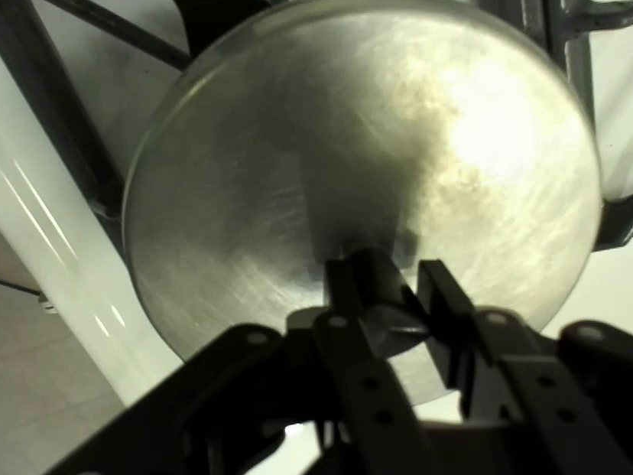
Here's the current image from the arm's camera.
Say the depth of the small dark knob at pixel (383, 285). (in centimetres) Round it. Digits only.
15

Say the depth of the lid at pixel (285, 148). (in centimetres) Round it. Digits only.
15

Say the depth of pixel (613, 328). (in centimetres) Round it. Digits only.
13

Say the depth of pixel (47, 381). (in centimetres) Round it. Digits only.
150

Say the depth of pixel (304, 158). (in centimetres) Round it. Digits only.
15

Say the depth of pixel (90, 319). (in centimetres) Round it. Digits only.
30

